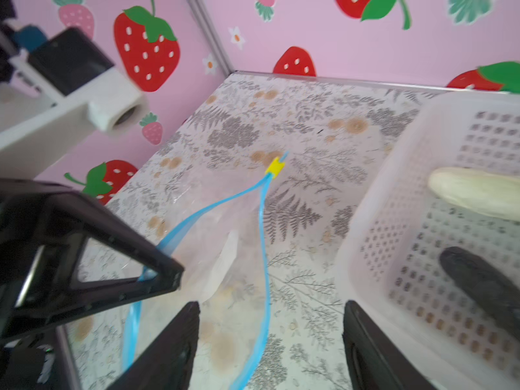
Suppose the pale vegetable located at (516, 198) gets nudged to the right in the picture; would it end up more centred?
no
If the hand sits mid-frame, which side of it, right or left, has less room to spare because of the white basket located at (513, 134)?
right
A hand reaching in from which edge of the photo is less likely to knock the white basket located at (513, 134), right or left?
left
